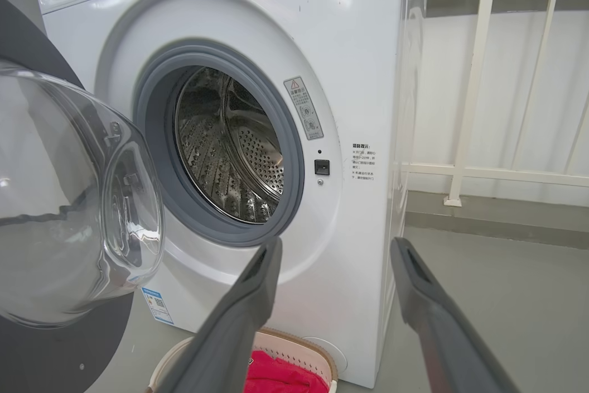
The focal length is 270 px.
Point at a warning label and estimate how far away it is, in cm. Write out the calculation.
Location: (297, 90)
Opposite edges: (291, 78), (317, 138)
Span in pixels = √((317 − 291)² + (138 − 78)²) = 65 px
Physical span ≈ 8.3 cm
Depth = focal length × physical span ÷ span in pixels = 270 × 8.3 ÷ 65 = 34.5 cm
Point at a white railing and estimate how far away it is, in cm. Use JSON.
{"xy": [458, 171], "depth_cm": 107.9}
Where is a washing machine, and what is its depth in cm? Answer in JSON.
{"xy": [262, 87], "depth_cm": 36.8}
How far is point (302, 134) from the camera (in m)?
0.378
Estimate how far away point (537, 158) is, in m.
1.040
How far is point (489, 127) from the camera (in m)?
1.056
